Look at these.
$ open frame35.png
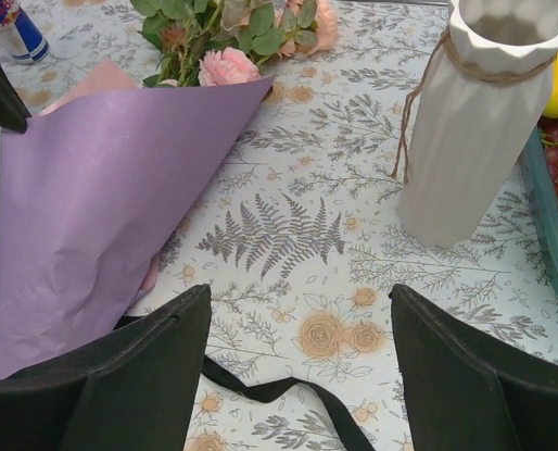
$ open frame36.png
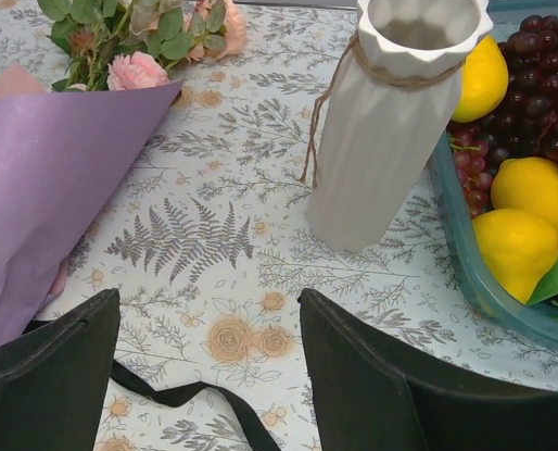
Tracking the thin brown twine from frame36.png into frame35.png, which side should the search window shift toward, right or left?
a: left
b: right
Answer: b
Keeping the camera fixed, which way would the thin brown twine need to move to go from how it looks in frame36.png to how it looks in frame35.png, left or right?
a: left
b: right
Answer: b
